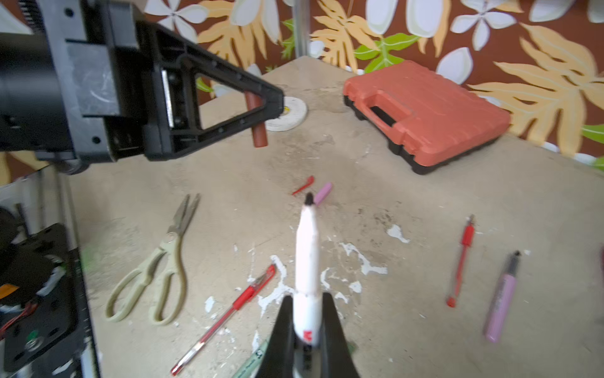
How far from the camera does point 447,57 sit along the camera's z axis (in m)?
0.459

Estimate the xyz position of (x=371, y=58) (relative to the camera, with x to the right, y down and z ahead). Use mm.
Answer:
(194, -335, 592)

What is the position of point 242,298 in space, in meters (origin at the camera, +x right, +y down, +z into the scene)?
(-0.074, 0.131, 0.268)

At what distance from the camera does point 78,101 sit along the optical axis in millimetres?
87

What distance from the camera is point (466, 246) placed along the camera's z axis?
0.285 meters

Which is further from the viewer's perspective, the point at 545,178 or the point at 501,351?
the point at 545,178

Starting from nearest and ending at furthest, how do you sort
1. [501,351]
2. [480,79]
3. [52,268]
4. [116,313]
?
[501,351], [116,313], [52,268], [480,79]

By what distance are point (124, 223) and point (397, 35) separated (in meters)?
0.684

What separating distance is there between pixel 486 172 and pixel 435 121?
119mm

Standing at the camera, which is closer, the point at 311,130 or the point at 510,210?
the point at 510,210

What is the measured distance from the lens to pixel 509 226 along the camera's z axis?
0.304 m

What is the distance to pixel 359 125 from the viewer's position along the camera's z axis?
1.531 feet

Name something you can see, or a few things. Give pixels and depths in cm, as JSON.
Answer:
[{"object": "brown cap", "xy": [260, 138], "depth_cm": 15.8}, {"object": "white pen", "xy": [307, 255], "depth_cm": 6.9}]

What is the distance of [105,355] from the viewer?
25.2 centimetres

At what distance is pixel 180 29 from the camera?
19.85 inches

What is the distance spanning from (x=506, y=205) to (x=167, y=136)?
44.0cm

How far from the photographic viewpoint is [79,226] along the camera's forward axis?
369 millimetres

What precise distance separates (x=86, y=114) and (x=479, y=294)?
0.379m
